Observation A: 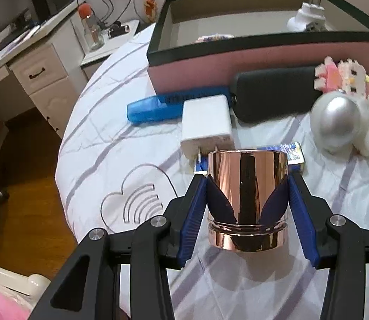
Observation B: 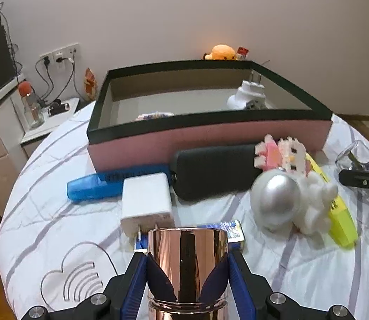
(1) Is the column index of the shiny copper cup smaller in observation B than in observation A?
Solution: yes
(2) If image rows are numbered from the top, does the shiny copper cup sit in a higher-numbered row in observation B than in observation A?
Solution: yes
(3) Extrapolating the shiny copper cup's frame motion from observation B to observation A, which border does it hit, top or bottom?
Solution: top
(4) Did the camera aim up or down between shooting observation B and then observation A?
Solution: down
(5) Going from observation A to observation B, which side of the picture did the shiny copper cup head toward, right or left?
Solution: left
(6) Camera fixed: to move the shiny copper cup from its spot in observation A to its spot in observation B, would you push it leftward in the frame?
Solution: yes
